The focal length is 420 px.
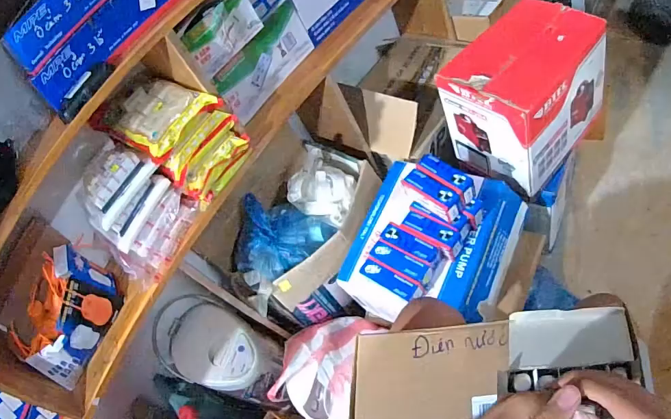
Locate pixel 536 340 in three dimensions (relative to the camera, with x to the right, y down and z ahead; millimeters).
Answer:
(179, 121, 339)

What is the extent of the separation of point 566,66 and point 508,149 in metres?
0.21

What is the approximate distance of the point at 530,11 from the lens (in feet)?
2.80

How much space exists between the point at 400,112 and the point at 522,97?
0.32 metres

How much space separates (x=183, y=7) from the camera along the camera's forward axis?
573mm

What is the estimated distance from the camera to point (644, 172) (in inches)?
42.74

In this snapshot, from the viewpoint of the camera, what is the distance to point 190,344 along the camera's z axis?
2.995ft

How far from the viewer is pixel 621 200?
1.07 m

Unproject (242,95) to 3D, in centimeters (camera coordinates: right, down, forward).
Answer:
(-18.9, -22.4, 80.6)

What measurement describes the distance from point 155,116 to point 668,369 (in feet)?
4.22

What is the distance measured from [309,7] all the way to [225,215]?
0.53 metres

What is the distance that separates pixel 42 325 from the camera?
2.136 feet

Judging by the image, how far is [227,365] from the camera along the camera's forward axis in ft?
2.82

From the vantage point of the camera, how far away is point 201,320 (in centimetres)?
94.3

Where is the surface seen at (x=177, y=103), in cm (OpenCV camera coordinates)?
(-27.0, -17.3, 65.8)

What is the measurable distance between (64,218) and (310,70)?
1.966 ft

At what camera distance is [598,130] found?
4.078ft

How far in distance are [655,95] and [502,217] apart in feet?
3.41
